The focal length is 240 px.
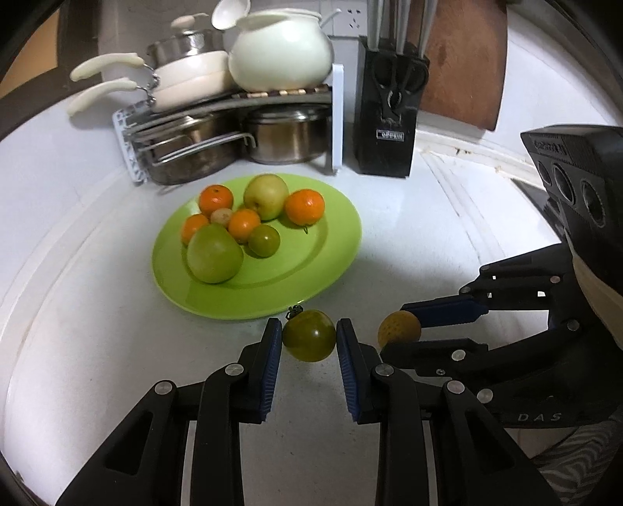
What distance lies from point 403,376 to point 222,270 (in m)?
0.153

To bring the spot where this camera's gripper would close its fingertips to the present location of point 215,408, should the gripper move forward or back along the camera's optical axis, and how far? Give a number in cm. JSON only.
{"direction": "back", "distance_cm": 7.2}

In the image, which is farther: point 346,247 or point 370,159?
point 370,159

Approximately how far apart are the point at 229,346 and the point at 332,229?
0.146m

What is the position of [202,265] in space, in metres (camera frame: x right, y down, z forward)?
(-0.083, 0.001, 0.175)

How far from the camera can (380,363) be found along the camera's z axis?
0.278 ft

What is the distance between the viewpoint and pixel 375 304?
190 millimetres

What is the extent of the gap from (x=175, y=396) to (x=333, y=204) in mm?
240

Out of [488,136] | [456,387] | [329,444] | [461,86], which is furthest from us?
[488,136]

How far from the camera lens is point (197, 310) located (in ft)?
0.548

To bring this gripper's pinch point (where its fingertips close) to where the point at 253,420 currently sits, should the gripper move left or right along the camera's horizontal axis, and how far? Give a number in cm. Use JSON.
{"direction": "left", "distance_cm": 1.8}

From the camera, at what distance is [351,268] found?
21.8 centimetres

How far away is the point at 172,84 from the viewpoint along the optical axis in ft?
0.817

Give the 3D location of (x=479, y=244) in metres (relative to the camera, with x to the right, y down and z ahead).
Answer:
(0.208, -0.025, 0.239)

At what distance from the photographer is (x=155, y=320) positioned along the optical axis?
18.1 cm

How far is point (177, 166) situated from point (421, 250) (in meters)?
0.380

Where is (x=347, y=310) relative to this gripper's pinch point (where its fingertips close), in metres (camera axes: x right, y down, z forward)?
(0.031, 0.002, 0.057)

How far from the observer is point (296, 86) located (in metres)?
0.260

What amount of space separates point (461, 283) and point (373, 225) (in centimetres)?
11.5

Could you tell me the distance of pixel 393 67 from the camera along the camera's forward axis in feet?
0.684

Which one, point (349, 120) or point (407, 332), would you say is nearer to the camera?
point (407, 332)

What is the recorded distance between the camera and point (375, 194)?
1.015 ft

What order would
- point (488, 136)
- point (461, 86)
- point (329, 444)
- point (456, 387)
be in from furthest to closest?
point (488, 136) > point (461, 86) > point (329, 444) > point (456, 387)

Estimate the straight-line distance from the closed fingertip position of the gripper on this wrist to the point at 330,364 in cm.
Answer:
4.7

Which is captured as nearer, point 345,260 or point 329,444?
point 329,444

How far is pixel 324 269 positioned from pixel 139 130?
1.282 feet

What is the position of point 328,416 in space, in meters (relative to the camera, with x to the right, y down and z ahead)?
(0.012, 0.098, 0.132)
